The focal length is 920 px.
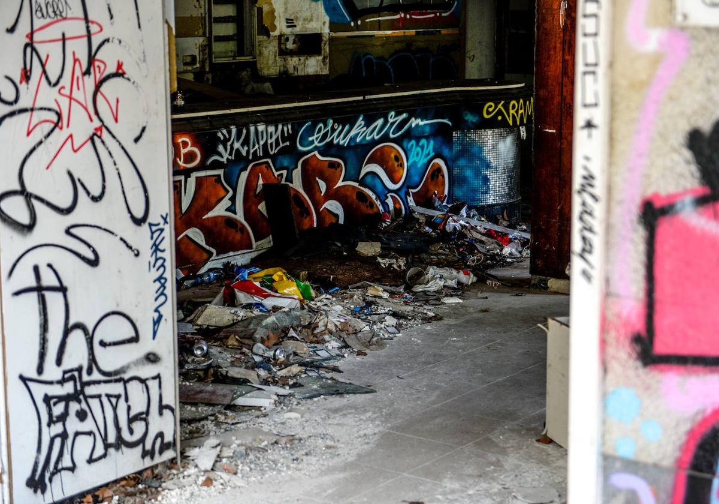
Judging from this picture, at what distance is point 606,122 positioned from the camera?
3.28 metres

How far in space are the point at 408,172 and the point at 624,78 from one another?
35.2ft

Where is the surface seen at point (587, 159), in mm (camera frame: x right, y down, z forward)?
(822, -334, 3334)

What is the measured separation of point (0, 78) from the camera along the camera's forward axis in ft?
15.8

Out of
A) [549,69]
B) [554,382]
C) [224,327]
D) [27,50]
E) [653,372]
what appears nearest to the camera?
[653,372]

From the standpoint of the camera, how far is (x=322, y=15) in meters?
19.7

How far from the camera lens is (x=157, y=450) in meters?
5.86

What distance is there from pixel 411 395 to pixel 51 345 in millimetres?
3293

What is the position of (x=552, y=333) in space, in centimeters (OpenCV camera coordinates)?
(132, 56, 629)

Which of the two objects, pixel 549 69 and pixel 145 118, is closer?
pixel 145 118

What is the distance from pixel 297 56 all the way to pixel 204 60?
7.59 feet

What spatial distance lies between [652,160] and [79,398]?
361 cm

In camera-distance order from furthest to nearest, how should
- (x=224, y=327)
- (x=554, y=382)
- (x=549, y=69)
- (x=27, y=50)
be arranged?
(x=549, y=69) > (x=224, y=327) > (x=554, y=382) > (x=27, y=50)

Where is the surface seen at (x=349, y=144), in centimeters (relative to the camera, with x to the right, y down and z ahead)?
(-14, -151, 1305)

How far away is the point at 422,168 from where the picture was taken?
14117mm

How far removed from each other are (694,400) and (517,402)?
4.13 meters

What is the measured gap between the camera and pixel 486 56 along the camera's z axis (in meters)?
20.6

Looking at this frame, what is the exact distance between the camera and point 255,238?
469 inches

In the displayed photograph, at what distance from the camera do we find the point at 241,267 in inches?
455

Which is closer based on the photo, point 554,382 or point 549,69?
point 554,382

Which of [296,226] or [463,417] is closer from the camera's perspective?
[463,417]

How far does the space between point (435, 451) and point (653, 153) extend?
12.0ft

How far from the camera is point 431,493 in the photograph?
18.9ft
